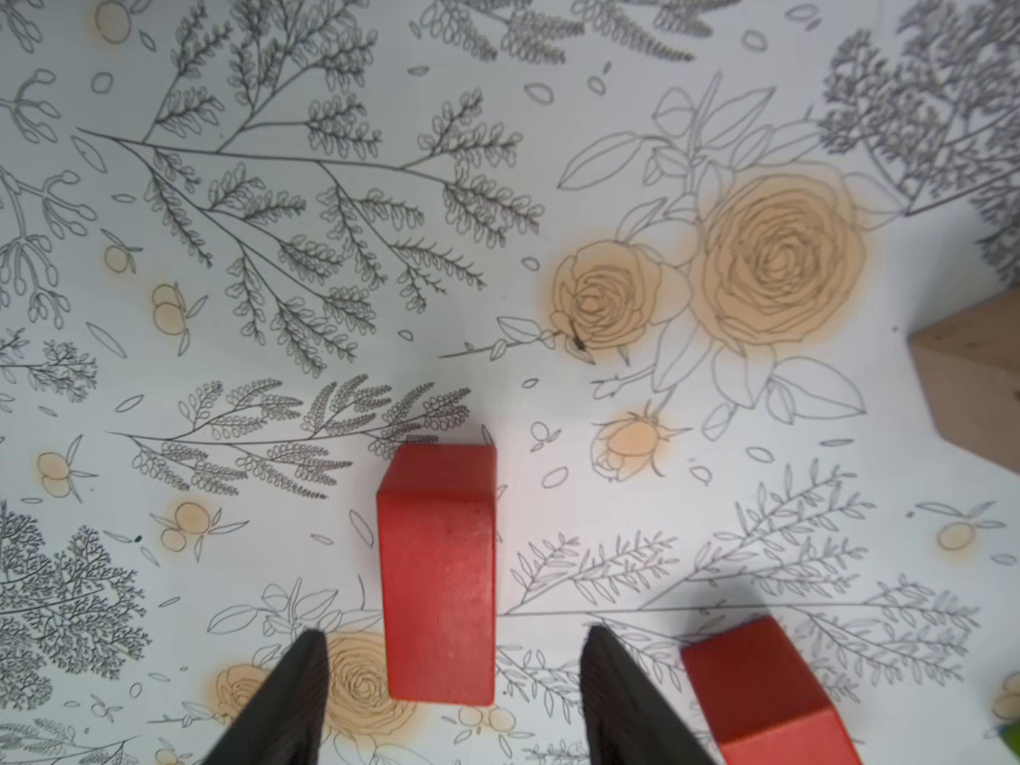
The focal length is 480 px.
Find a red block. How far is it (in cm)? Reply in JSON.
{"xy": [437, 583], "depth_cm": 11.8}
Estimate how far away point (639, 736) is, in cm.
6.5
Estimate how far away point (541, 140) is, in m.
0.12
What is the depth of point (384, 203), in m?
0.12
